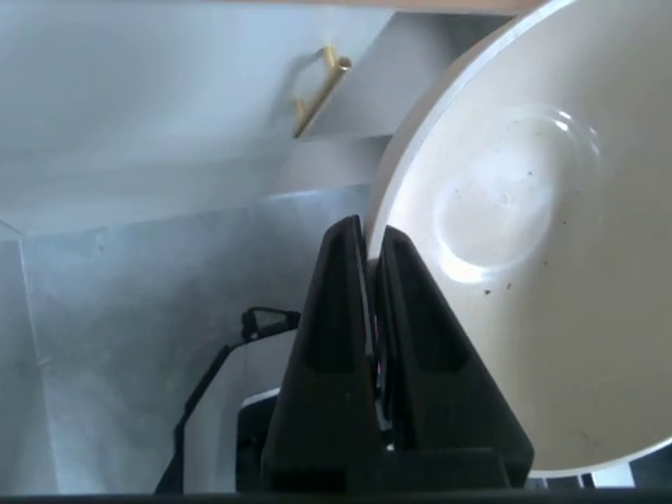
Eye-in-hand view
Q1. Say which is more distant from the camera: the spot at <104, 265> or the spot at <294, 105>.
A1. spot at <104, 265>

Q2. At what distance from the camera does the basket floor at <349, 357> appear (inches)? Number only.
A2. not found

